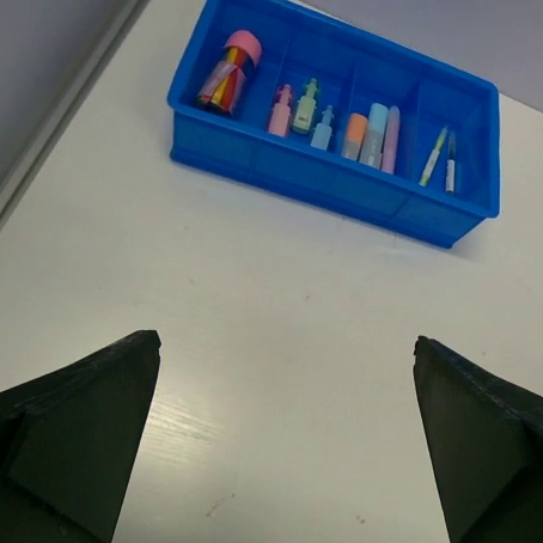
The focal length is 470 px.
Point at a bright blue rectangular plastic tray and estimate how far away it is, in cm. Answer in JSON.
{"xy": [359, 68], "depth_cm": 56.2}
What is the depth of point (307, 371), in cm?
45.1
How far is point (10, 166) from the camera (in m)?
0.455
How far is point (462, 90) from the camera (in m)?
0.567
